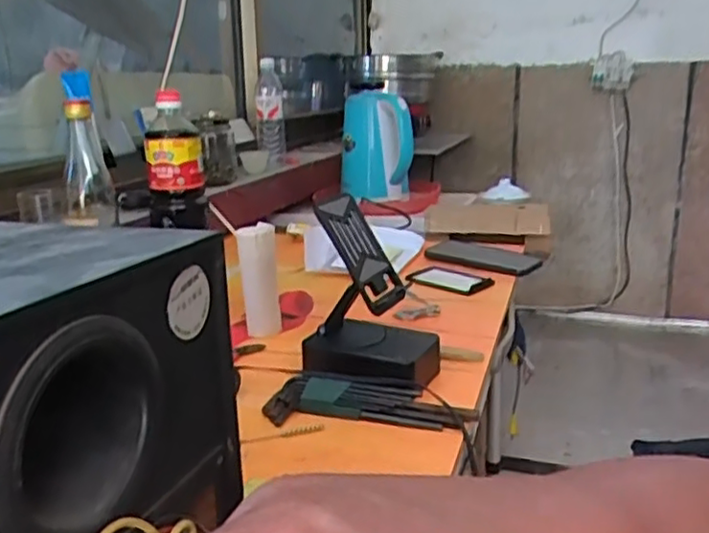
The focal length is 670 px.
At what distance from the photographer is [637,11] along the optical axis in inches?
51.35

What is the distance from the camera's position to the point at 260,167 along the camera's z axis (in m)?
1.47

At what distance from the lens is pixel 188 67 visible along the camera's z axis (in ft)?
5.53

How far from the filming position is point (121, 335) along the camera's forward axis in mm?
210

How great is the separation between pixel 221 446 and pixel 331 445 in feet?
0.91

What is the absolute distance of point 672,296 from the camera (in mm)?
1950

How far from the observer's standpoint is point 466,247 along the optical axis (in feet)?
3.48

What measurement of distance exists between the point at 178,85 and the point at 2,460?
66.25 inches

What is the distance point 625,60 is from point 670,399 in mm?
829

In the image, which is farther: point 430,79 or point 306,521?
point 430,79

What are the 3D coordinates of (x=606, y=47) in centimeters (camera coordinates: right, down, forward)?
(56.4, -48.9, 149.8)

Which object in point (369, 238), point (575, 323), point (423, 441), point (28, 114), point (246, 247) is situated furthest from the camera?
point (575, 323)

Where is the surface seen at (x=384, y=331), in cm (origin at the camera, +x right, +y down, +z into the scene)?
(2.9, 6.3, 65.1)

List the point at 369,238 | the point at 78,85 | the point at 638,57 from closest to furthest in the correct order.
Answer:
the point at 369,238, the point at 78,85, the point at 638,57

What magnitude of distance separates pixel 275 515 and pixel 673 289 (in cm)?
203.0

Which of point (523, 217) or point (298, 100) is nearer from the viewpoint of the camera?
point (523, 217)

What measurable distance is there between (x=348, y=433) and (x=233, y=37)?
1229mm

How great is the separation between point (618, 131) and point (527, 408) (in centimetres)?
80.3

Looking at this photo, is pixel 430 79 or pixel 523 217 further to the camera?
pixel 430 79

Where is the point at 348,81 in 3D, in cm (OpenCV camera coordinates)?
(-1.9, -57.7, 209.8)

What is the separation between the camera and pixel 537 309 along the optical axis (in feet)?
6.74

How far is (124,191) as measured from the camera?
1.07 metres

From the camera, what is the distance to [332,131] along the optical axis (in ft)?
5.58
